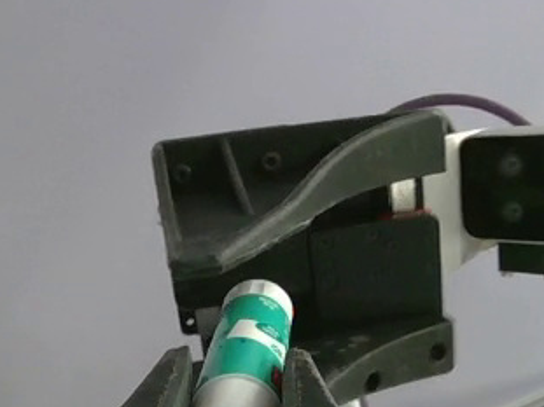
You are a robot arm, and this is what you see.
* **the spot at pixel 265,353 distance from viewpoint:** 14.0 centimeters
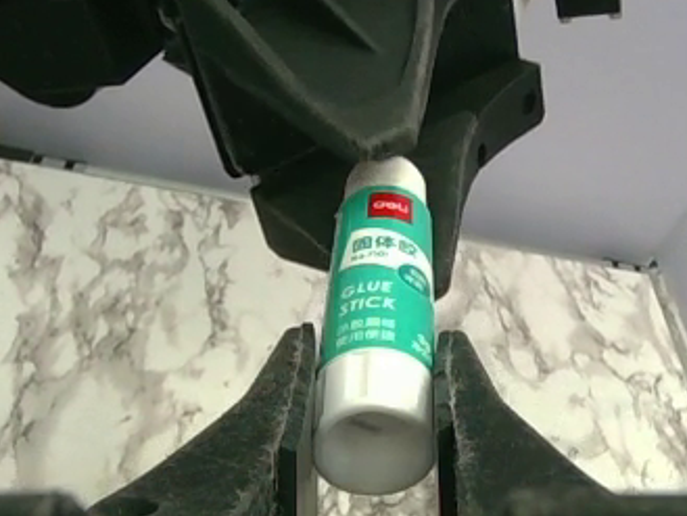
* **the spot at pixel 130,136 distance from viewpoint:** 84.1 centimeters
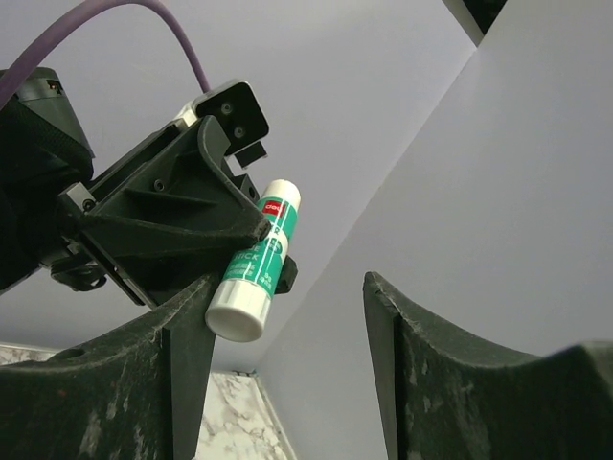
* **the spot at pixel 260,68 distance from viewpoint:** 63.3 centimeters
